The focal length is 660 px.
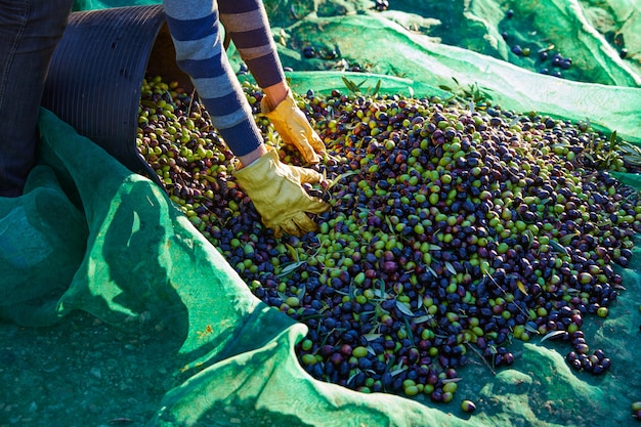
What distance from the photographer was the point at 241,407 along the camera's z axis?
185cm

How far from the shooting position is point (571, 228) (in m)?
2.68

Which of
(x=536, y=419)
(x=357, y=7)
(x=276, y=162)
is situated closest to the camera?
(x=536, y=419)

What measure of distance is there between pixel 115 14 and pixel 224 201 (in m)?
0.99

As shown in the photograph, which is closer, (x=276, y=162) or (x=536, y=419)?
(x=536, y=419)

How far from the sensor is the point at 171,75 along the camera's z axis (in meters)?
3.26

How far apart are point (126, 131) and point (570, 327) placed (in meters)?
1.87

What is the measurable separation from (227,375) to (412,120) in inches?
60.7

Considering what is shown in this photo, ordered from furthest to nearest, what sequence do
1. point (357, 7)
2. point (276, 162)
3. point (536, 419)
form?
point (357, 7) > point (276, 162) > point (536, 419)

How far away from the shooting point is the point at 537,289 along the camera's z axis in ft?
8.06

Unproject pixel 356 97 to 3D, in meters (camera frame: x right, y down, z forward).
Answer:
(0.19, -0.59, 3.40)

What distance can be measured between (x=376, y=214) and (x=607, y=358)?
987mm

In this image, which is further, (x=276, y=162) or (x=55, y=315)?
(x=276, y=162)

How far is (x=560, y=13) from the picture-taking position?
461 centimetres

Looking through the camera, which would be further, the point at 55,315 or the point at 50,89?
the point at 50,89

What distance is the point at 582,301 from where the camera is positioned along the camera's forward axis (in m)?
2.50

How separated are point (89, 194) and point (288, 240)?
2.60ft

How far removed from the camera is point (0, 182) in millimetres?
2691

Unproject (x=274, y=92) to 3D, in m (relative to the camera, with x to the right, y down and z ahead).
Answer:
(-0.21, -0.55, 3.01)

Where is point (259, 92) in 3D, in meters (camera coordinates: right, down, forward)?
(-0.32, -0.63, 3.42)

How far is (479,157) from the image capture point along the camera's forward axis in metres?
2.65

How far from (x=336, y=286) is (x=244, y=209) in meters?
0.58

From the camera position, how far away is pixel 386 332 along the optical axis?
2.34m
